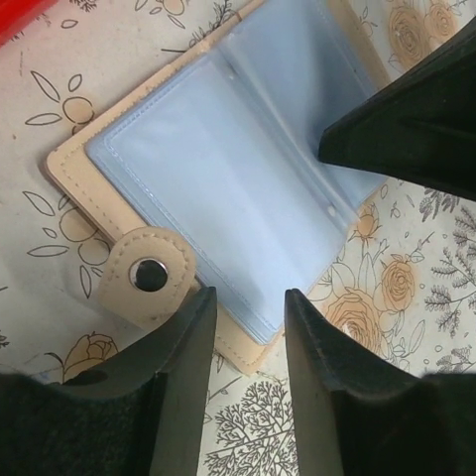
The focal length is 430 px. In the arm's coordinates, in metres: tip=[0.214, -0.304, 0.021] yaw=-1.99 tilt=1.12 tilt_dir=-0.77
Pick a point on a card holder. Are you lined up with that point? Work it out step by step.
Card holder: at (203, 156)
Going straight down, the gripper lands at: (233, 296)
Gap right in the picture ≈ -0.013 m
Gap up in the picture ≈ 0.051 m
Picture right, in the arm's axes = (cos(yaw), sin(yaw)) = (cos(-1.99), sin(-1.99)) = (-0.407, -0.913)
Picture up, in the arm's axes = (-sin(yaw), cos(yaw)) = (0.913, -0.407)
Move = gap right * picture right + gap up * picture up = -0.013 * (-0.407, -0.913) + 0.051 * (0.913, -0.407) = (0.052, -0.009) m
Target = tip + move = (0.214, -0.304) + (0.052, -0.009) = (0.266, -0.313) m
Length of the move = sqrt(0.052^2 + (-0.009)^2) = 0.053 m
Lined up (within 0.02 m)? 0.053 >= 0.02, so no
